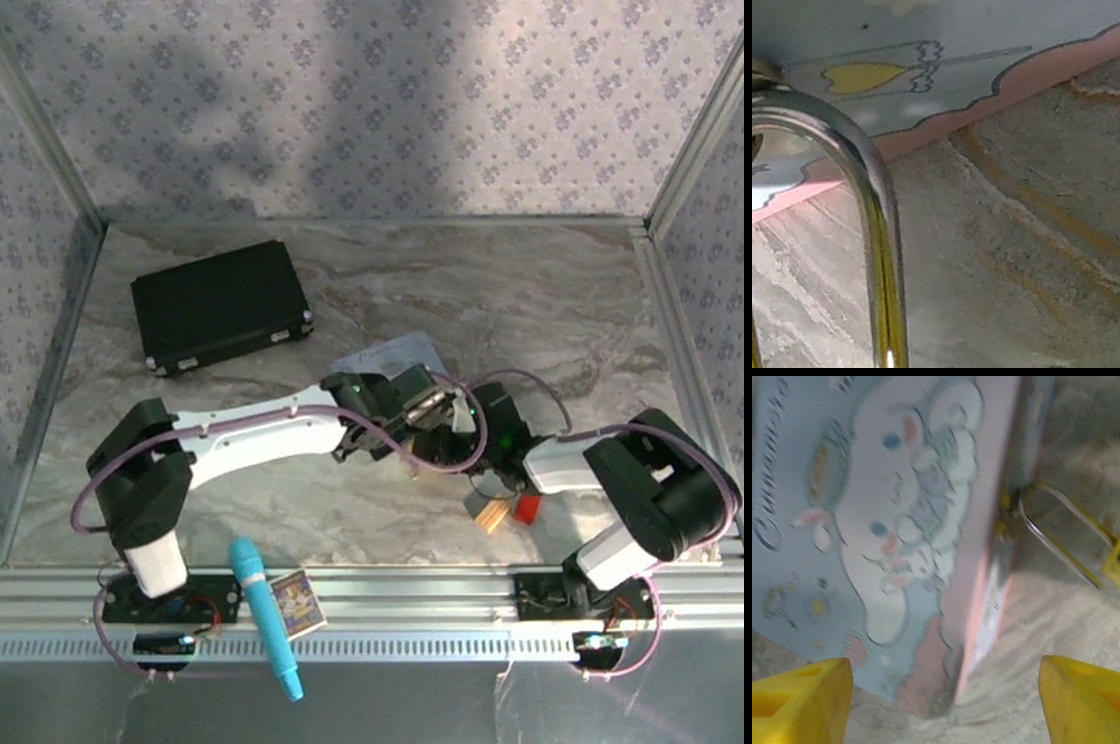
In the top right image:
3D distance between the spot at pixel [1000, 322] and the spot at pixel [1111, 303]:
1.9 cm
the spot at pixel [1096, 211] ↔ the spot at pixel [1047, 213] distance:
0.8 cm
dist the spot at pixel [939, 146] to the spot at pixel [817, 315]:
5.1 cm
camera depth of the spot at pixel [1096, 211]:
8.0 cm
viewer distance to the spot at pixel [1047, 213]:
8.6 cm
